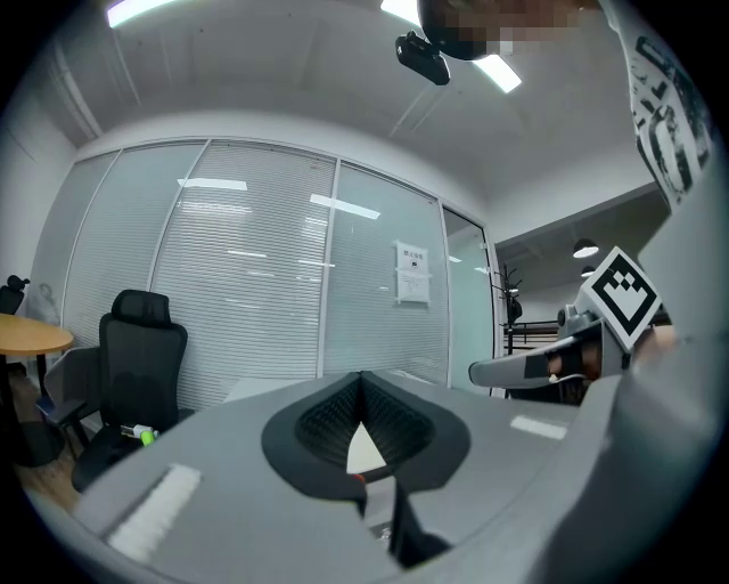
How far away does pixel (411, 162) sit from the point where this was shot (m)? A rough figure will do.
about 1.61 m
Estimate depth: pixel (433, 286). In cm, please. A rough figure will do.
about 139 cm
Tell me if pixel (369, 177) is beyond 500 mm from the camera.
yes
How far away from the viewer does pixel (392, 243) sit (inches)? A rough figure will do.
about 51 in
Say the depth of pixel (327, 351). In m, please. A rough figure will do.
about 0.98 m
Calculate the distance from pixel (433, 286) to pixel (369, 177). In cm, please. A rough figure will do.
about 109 cm
